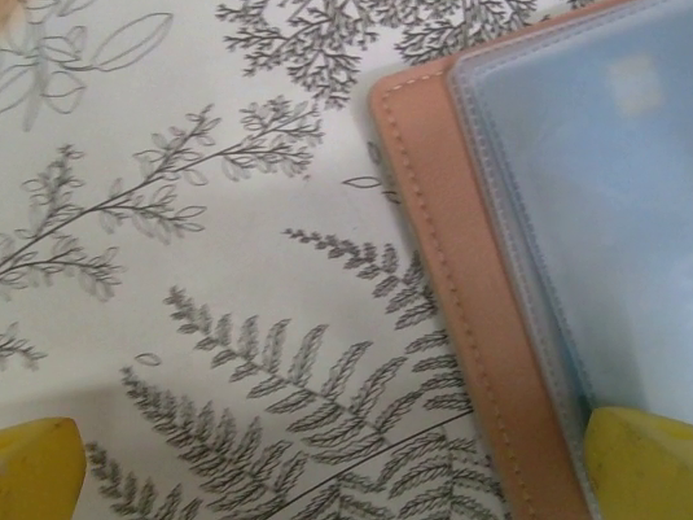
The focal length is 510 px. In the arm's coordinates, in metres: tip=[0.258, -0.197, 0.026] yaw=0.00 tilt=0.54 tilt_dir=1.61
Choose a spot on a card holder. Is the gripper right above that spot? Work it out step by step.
Card holder: pixel (443, 184)
Where the gripper would land: (333, 422)
Offset right in the image ≈ 0.024 m
Offset up in the image ≈ 0.049 m
Image right, in the arm's axes = (cos(yaw), sin(yaw)) = (cos(0.00), sin(0.00)) = (1.000, 0.000)
Image up, in the arm's axes = (-sin(yaw), cos(yaw)) = (0.000, 1.000)
Move = offset right × image right + offset up × image up = 0.024 × (1.000, 0.000) + 0.049 × (0.000, 1.000) = (0.024, 0.049) m
Target = tip + move = (0.258, -0.197) + (0.024, 0.049) = (0.282, -0.148) m
Length of the move = √(0.024² + 0.049²) = 0.055 m
Lined up (within 0.02 m)? 0.055 ≥ 0.02, so no
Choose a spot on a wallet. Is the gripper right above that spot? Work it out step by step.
Wallet: pixel (558, 152)
Where the gripper would land: (333, 422)
Offset right in the image ≈ 0.048 m
Offset up in the image ≈ 0.055 m
Image right, in the arm's axes = (cos(yaw), sin(yaw)) = (cos(0.00), sin(0.00)) = (1.000, 0.000)
Image up, in the arm's axes = (-sin(yaw), cos(yaw)) = (0.000, 1.000)
Move = offset right × image right + offset up × image up = 0.048 × (1.000, 0.000) + 0.055 × (0.000, 1.000) = (0.048, 0.055) m
Target = tip + move = (0.258, -0.197) + (0.048, 0.055) = (0.306, -0.142) m
Length of the move = √(0.048² + 0.055²) = 0.073 m
Lined up (within 0.02 m)? 0.073 ≥ 0.02, so no
